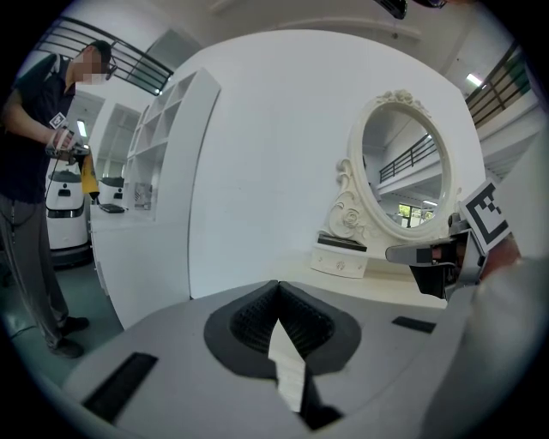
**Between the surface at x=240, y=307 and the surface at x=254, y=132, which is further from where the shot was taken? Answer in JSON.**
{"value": "surface at x=254, y=132"}

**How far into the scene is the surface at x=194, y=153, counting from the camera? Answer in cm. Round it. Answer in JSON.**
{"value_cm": 77}

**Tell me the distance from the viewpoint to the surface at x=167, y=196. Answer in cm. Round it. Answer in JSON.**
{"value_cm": 66}

